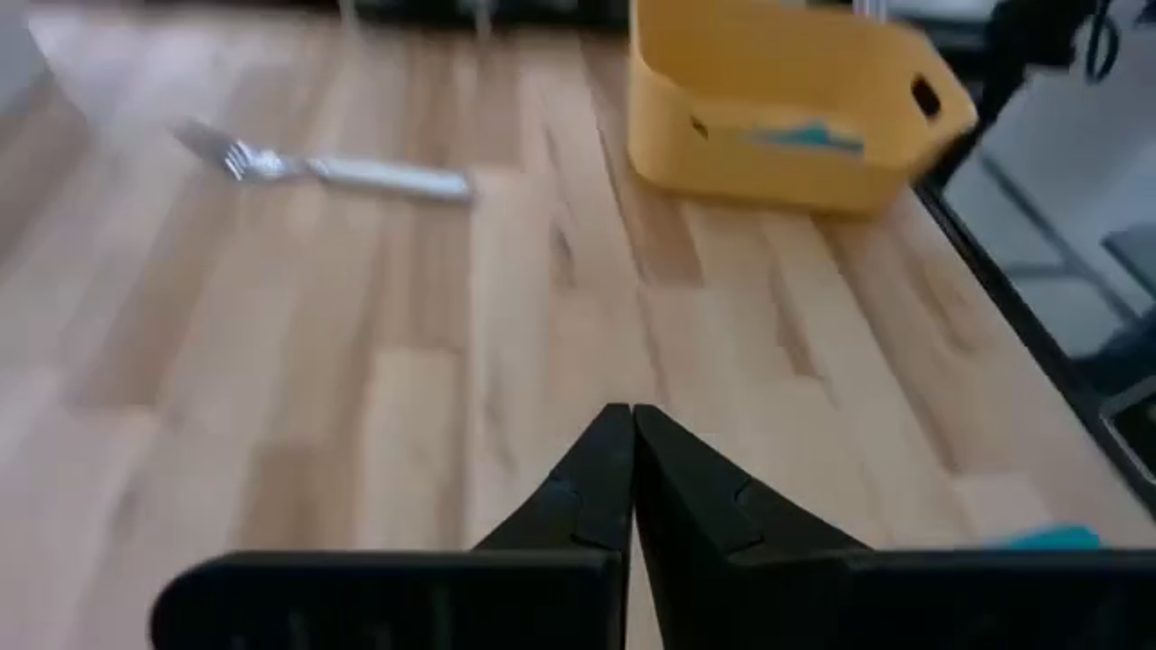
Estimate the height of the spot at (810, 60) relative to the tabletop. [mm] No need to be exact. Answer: 46 mm
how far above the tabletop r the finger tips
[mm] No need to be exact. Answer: 138 mm
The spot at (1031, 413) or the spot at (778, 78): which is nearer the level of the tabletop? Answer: The spot at (1031, 413)
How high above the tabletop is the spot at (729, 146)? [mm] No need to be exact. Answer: 47 mm
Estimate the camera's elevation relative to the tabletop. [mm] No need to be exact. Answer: 233 mm
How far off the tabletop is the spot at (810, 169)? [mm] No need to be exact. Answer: 38 mm
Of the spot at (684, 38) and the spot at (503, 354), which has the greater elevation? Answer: The spot at (684, 38)
